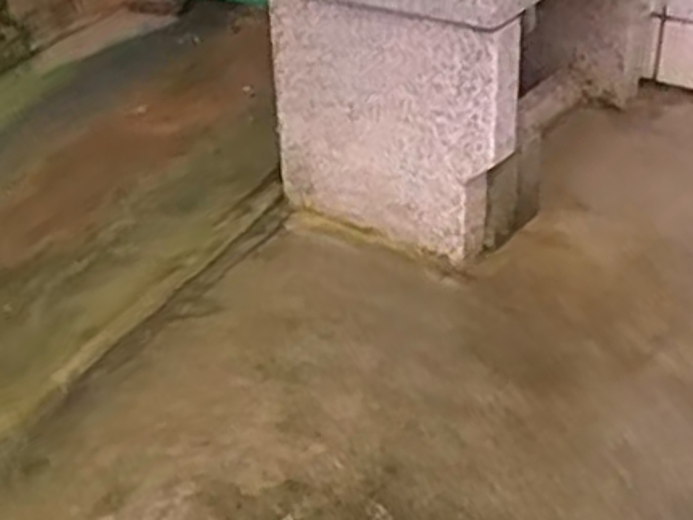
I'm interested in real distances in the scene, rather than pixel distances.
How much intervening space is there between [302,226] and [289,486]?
0.577 m

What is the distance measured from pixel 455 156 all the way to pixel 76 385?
0.670m

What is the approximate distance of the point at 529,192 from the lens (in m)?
1.736

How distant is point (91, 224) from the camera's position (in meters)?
1.974

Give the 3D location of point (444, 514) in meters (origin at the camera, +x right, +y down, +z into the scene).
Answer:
(0.116, 0.310, 1.283)

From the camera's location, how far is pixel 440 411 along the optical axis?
56.19 inches

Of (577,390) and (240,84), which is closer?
(577,390)

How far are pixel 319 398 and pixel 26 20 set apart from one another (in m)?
1.355

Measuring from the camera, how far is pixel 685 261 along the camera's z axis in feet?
5.686

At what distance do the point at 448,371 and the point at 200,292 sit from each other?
42.5 centimetres

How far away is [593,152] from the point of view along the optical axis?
6.366 ft

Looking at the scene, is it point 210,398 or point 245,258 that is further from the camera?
point 245,258

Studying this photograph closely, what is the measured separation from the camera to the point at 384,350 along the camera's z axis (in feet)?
4.987

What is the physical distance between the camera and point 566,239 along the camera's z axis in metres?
1.758

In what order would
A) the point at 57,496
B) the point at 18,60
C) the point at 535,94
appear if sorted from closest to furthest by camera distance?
the point at 57,496, the point at 535,94, the point at 18,60

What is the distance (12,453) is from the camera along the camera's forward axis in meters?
1.381

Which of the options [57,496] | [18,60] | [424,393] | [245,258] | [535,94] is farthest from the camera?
[18,60]

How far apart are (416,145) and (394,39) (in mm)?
177

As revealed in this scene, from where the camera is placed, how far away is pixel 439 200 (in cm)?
162.1

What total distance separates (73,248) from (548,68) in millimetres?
982

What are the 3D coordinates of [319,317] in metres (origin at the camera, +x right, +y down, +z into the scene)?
(-0.042, 0.089, 1.570)

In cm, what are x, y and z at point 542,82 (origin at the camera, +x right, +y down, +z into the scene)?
(37.3, -34.2, 197.9)

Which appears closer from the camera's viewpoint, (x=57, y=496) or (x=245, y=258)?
(x=57, y=496)
